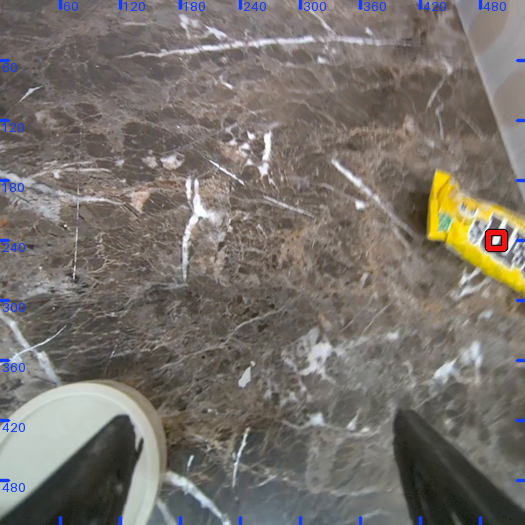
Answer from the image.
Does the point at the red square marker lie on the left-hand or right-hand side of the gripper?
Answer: Right
